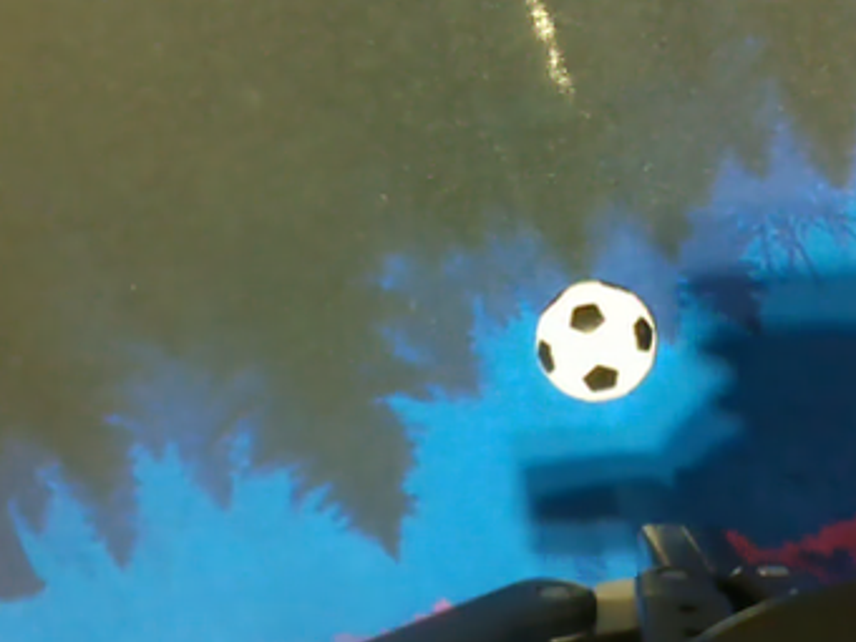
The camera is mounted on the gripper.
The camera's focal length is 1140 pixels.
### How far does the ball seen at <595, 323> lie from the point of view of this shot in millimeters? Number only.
329

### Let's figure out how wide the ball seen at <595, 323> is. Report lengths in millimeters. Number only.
34

